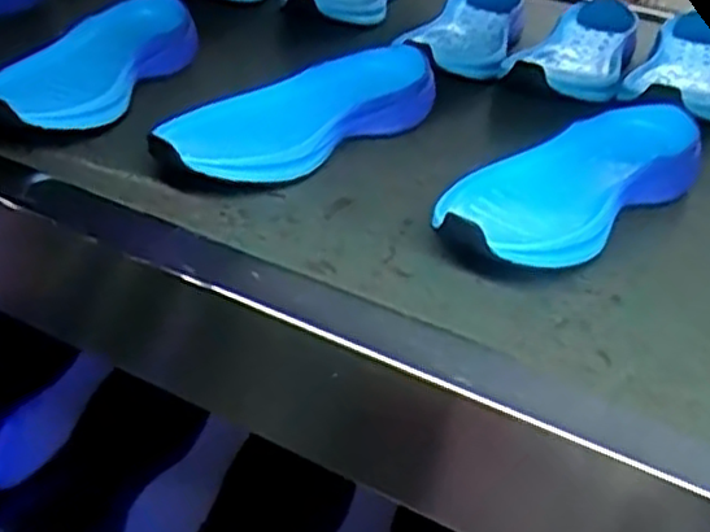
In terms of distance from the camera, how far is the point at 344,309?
44.5 cm

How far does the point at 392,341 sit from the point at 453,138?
30.7 cm

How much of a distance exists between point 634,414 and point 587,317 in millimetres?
80

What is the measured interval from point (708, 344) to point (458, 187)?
17.7cm

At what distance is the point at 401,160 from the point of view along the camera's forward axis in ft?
2.004

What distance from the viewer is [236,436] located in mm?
905

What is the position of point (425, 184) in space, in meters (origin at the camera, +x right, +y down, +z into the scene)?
(0.050, -0.057, 0.584)

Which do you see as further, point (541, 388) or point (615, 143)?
point (615, 143)

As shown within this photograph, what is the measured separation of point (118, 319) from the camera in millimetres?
912

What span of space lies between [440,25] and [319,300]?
464 millimetres

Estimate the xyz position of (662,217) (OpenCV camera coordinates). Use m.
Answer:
(0.214, -0.034, 0.574)

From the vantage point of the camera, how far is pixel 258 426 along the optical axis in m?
0.907

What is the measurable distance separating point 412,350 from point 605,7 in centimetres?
63.8

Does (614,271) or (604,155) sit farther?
(604,155)

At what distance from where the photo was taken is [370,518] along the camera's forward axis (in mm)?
827

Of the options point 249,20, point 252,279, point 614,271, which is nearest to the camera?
point 252,279

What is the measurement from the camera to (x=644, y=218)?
22.32 inches

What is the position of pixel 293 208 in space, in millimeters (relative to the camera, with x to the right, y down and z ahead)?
(-40, -38, 542)

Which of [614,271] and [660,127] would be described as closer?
[614,271]

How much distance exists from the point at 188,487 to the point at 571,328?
1.853ft

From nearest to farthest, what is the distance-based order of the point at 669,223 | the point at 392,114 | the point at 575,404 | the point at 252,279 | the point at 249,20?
the point at 575,404 < the point at 252,279 < the point at 669,223 < the point at 392,114 < the point at 249,20

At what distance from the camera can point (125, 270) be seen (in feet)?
2.836

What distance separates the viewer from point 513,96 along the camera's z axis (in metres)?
0.772
